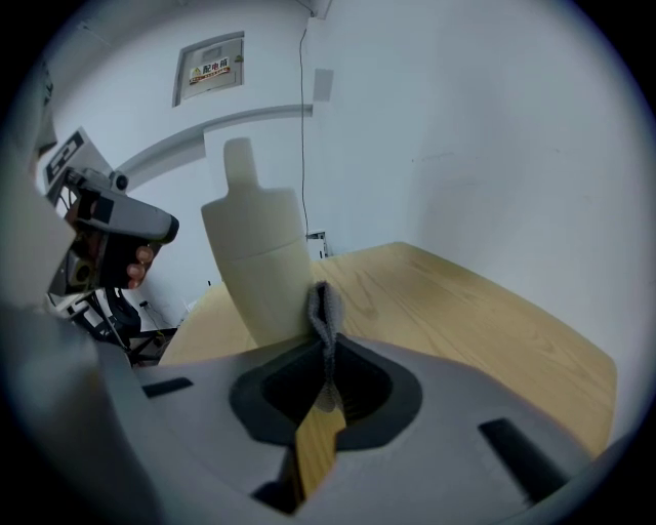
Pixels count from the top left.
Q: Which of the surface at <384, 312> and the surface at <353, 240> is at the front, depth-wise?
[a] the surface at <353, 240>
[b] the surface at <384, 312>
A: b
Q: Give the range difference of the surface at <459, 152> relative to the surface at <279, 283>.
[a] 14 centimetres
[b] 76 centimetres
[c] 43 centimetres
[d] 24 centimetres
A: a
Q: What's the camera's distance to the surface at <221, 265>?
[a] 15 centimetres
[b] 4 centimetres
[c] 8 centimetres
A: c
